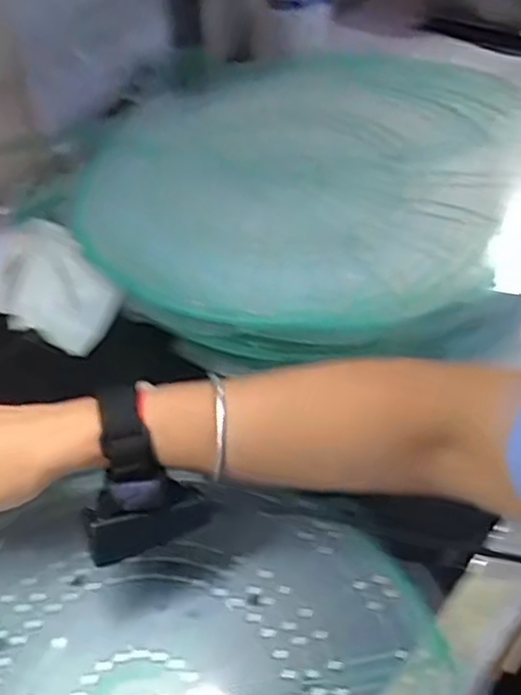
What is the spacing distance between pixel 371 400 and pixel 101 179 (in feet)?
1.138

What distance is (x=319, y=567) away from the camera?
43.2 cm

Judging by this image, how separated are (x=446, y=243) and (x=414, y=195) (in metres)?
0.063

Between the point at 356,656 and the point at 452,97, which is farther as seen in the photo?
the point at 452,97

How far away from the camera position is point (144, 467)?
1.282 ft

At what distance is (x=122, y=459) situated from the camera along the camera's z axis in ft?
1.265

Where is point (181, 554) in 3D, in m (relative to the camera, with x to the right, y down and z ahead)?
(-0.050, 0.131, 0.439)

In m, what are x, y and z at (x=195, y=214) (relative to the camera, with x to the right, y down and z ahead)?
(-0.053, -0.104, 0.592)

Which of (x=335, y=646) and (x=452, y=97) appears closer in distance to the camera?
(x=335, y=646)

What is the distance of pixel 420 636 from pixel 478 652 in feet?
0.105

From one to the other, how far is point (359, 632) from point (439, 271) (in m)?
0.263

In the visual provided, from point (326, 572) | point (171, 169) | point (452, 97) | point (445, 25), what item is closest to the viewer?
point (326, 572)

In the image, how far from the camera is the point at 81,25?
30.74 inches

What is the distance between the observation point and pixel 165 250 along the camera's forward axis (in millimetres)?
564

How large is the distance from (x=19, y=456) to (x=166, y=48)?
0.625 meters

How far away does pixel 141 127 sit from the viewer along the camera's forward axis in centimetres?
68.7

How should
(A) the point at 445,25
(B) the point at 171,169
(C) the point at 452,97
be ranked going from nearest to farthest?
(B) the point at 171,169, (C) the point at 452,97, (A) the point at 445,25

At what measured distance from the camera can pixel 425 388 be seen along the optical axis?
1.282ft

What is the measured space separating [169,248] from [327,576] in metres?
0.278

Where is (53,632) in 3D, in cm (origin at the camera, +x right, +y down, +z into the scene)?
(-12.2, 16.8, 39.9)

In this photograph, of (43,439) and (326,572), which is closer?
(43,439)

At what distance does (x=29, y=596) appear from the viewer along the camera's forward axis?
418mm

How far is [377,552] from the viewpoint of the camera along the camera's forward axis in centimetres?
43.8
